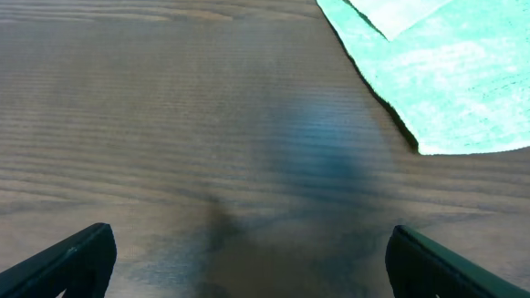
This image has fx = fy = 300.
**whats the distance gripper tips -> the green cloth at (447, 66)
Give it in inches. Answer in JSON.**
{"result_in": 9.2}

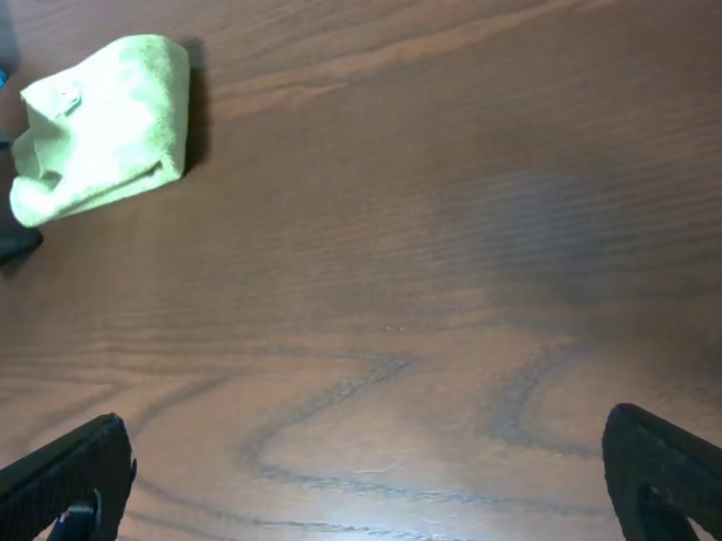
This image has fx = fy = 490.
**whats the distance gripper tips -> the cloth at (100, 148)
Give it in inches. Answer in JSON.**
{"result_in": 12.9}

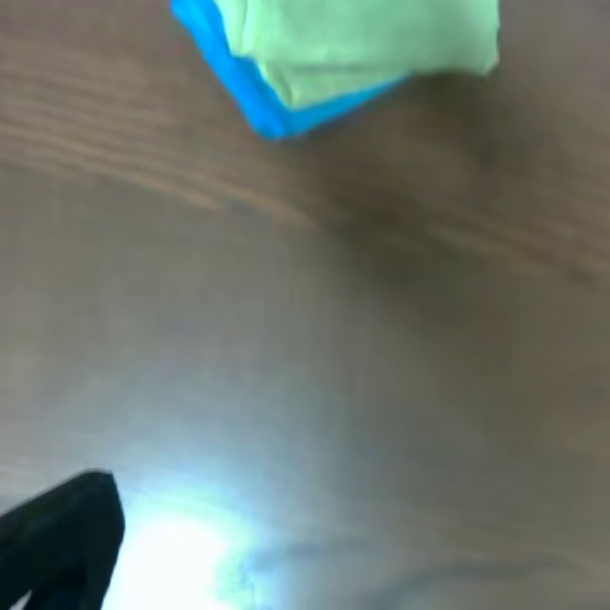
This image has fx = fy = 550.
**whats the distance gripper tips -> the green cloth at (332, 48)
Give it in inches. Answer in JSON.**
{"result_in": 9.7}

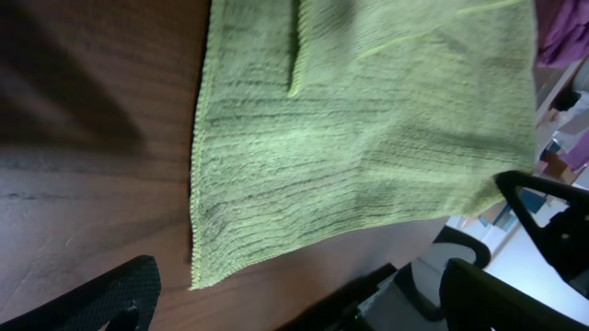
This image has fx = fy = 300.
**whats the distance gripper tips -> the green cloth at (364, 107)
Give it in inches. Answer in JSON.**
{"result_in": 5.2}

